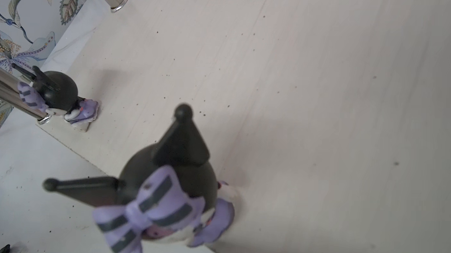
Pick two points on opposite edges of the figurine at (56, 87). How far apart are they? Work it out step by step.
Actual size: about 3.3 cm
Edges: (39, 110), (67, 75)
Apparent size = sqrt((67 - 39)^2 + (110 - 75)^2) = 45 px
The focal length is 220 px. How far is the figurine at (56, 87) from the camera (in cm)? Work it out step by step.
Distance = focal length * actual size / apparent size = 220 * 3.3 / 45 = 16.1 cm
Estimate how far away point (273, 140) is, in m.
0.109
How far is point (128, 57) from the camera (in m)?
0.213
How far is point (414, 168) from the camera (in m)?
0.079
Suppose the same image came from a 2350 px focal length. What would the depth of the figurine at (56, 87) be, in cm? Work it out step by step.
Distance = focal length * actual size / apparent size = 2350 * 3.3 / 45 = 172.3 cm
